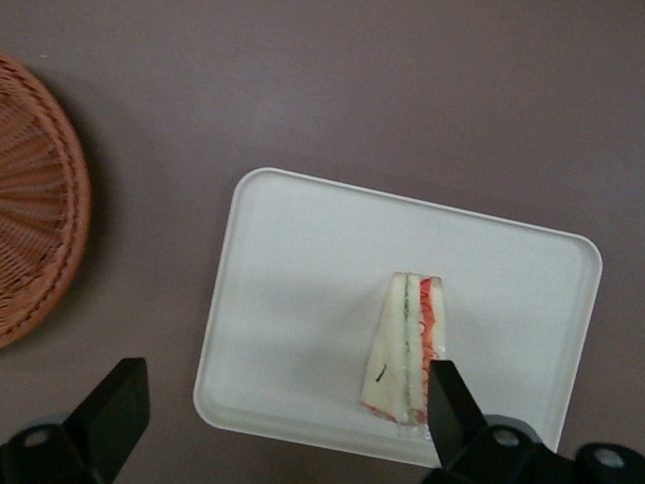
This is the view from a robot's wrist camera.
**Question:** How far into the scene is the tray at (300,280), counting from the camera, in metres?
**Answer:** approx. 0.478 m

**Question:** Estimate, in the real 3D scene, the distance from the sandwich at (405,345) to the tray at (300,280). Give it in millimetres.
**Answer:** approx. 118 mm

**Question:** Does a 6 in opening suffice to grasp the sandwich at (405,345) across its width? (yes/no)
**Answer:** yes

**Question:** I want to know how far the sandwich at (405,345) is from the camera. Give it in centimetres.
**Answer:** approx. 45.1 cm

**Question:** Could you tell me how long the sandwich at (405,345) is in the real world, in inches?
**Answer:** approx. 5.6 in

